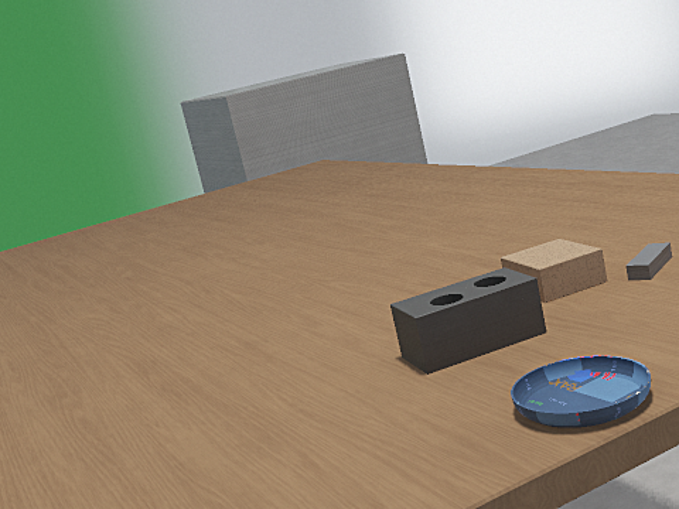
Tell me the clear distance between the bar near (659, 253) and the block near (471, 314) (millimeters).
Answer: 127
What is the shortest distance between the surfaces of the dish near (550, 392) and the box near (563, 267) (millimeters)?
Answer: 192
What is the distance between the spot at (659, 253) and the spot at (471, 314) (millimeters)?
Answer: 245
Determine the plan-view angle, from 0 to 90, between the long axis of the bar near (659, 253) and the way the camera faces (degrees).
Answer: 38
